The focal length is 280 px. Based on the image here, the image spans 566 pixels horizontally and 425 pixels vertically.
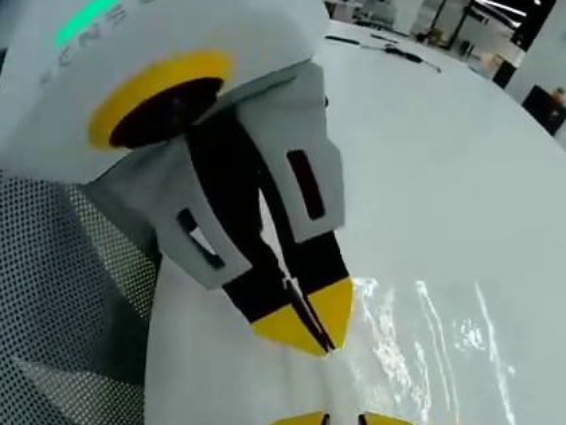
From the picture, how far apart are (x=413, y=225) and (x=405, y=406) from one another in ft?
0.57

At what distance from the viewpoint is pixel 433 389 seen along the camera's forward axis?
0.502 feet

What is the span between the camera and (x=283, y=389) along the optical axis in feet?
0.50

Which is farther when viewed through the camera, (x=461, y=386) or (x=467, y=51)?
(x=467, y=51)

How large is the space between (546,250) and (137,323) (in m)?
0.49

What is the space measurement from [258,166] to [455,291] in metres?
0.21

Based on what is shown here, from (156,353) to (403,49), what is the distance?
1.23 metres

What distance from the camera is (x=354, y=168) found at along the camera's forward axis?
0.31 meters

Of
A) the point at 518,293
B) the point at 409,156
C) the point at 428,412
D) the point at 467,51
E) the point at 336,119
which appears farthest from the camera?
the point at 467,51

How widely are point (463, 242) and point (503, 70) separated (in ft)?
10.52

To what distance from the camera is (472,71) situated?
3.590ft

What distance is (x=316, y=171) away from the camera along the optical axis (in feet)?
0.32

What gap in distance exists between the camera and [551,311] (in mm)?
203

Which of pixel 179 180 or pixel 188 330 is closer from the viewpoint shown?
pixel 179 180

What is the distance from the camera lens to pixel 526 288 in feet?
0.73

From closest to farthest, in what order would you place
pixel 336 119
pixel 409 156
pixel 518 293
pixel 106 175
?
1. pixel 106 175
2. pixel 518 293
3. pixel 409 156
4. pixel 336 119

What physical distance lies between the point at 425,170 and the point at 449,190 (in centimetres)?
4.2

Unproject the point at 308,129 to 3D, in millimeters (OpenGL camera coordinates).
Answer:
(7, 28, -91)

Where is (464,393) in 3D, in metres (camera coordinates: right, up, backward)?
(0.134, -0.134, -0.149)

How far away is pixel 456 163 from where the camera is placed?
14.42 inches

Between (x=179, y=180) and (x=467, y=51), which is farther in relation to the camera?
(x=467, y=51)

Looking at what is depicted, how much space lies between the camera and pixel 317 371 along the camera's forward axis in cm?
16.2

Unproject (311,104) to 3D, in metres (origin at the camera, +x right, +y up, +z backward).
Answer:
(0.008, 0.036, -0.088)
